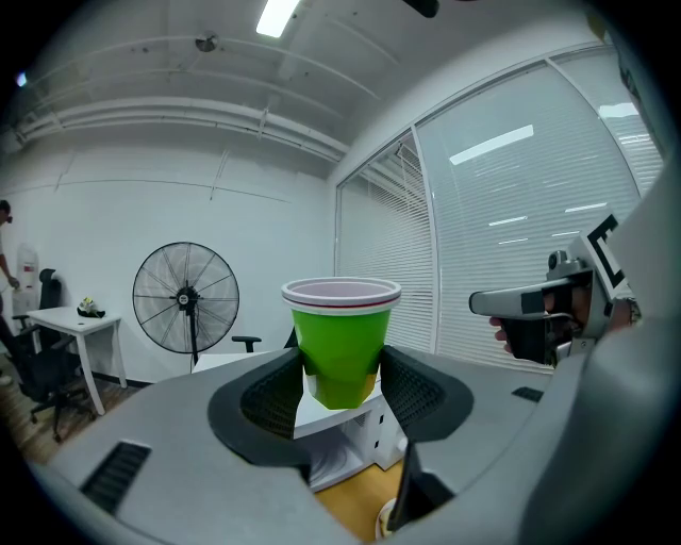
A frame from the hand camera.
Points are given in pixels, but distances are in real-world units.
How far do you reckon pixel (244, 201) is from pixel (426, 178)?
1.90m.
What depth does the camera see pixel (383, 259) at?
1.30m.
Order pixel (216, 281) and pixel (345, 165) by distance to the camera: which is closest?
Pixel (216, 281).
